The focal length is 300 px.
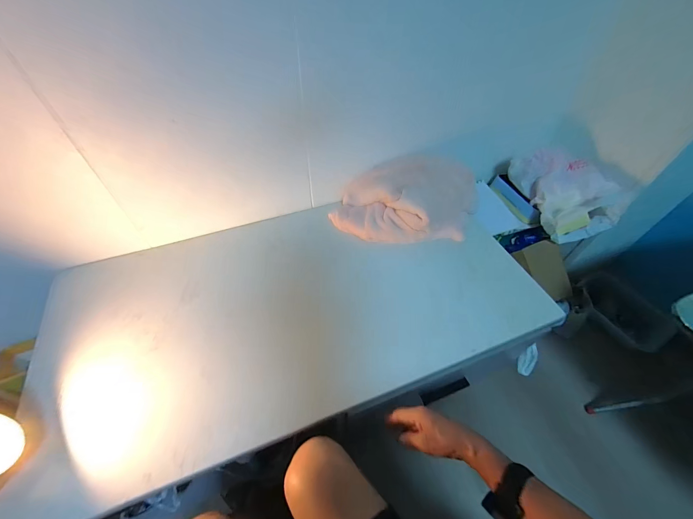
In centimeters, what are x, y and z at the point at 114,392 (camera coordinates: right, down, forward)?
(-38.7, 22.2, 50.0)

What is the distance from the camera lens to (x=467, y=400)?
2.854 ft

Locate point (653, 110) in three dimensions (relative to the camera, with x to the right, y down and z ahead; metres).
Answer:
(0.705, -0.344, 0.687)

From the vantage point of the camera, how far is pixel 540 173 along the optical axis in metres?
0.822

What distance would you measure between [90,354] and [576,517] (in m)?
0.745

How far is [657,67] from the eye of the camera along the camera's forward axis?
0.652 metres

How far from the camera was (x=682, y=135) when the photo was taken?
2.173 ft

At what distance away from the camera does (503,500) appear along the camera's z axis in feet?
1.273

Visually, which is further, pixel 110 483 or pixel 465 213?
pixel 465 213

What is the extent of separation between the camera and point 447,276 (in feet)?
2.162

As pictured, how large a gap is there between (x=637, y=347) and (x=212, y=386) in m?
1.292

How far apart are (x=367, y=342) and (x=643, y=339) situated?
1003 millimetres

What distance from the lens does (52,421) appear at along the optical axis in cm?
48.2

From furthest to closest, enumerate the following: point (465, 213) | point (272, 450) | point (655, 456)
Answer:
1. point (655, 456)
2. point (465, 213)
3. point (272, 450)

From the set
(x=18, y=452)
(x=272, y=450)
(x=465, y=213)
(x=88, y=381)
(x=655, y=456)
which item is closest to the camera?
(x=18, y=452)

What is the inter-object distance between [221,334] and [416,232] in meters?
0.479

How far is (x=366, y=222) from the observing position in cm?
72.8

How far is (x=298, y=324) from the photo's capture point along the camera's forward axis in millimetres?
610

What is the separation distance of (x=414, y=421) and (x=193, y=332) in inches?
17.27

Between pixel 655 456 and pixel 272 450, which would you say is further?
pixel 655 456

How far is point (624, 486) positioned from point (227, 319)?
115.0 cm

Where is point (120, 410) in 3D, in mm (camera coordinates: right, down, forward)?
(-368, 246, 486)

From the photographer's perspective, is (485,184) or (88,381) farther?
(485,184)
